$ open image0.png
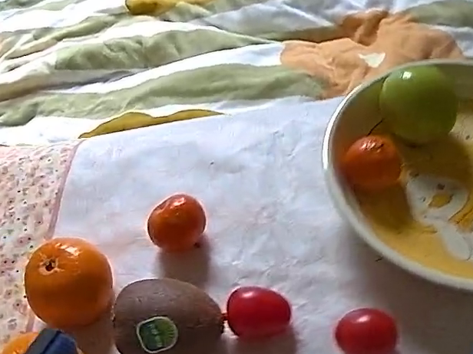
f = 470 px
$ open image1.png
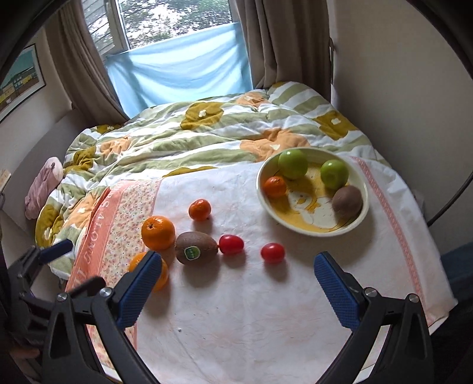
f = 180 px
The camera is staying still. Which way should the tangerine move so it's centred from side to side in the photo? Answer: right
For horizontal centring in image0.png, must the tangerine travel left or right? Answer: right
